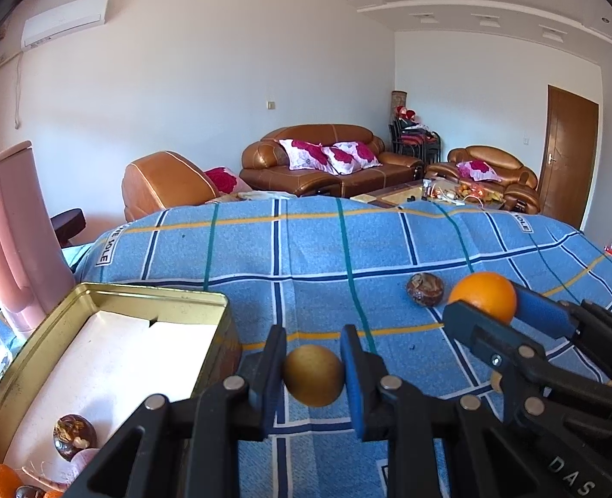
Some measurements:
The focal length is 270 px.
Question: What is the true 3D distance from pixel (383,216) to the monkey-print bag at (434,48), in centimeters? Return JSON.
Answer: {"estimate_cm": null}

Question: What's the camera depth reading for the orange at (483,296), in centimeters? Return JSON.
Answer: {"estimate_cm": 10.2}

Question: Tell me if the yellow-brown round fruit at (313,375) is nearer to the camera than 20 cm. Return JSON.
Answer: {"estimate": true}

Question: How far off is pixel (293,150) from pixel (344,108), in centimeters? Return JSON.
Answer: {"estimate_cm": 146.5}

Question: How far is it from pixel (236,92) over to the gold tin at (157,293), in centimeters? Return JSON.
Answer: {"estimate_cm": 262.6}

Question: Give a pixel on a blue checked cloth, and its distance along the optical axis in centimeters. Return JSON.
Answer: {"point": [312, 252], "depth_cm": 29.2}

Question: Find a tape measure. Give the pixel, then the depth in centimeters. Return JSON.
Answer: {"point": null, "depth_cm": null}

